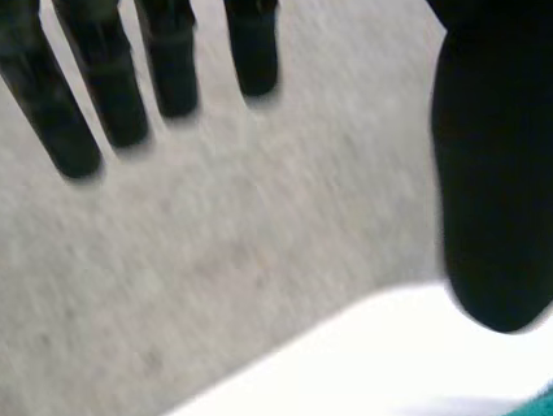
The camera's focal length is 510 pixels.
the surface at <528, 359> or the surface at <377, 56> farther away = the surface at <377, 56>
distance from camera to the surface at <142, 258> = 0.665 m
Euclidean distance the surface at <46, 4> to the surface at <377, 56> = 0.634 m
